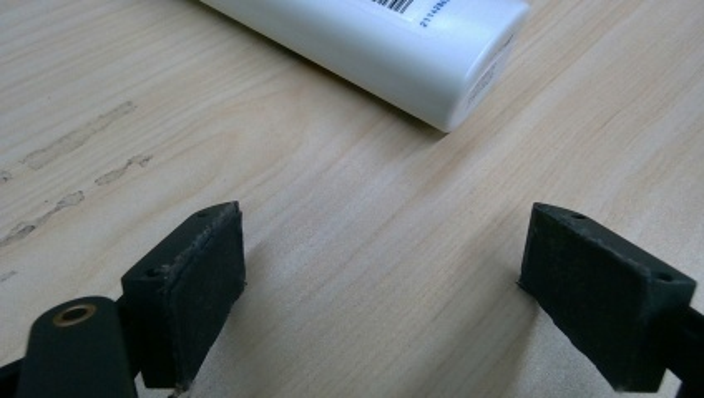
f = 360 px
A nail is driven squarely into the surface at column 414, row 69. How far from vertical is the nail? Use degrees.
65
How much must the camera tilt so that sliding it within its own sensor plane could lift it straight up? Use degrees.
63
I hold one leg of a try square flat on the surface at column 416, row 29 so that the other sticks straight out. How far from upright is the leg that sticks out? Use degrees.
32
